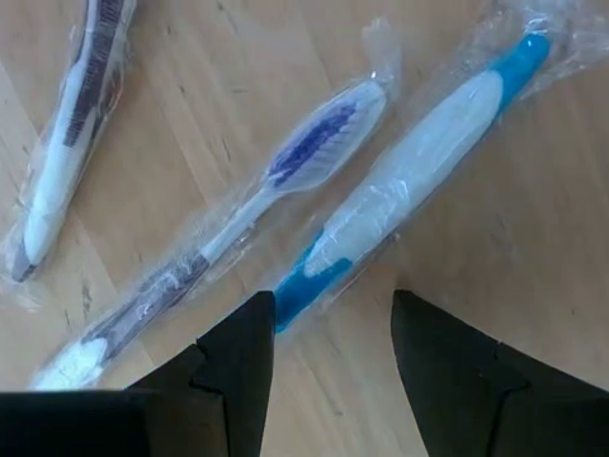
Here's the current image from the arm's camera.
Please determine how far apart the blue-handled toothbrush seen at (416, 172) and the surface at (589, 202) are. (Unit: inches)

Around 1.4 inches.

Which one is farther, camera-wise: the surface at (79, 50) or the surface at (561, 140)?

The surface at (79, 50) is the farther one.

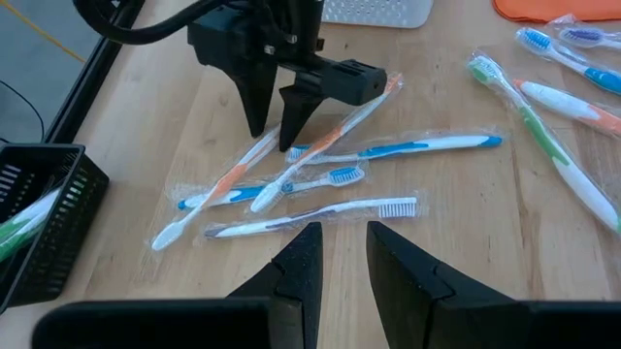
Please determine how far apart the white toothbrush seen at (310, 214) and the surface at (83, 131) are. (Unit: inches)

Around 12.8 inches.

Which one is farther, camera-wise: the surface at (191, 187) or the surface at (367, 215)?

The surface at (191, 187) is the farther one.

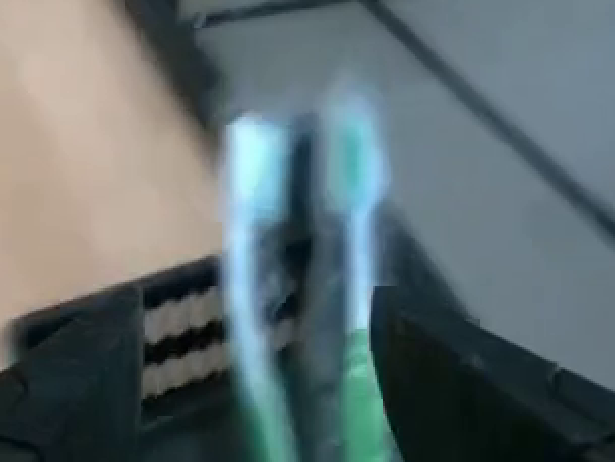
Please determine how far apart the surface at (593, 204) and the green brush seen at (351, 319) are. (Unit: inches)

Around 62.2 inches.

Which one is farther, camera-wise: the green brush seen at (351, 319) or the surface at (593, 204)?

The surface at (593, 204) is the farther one.

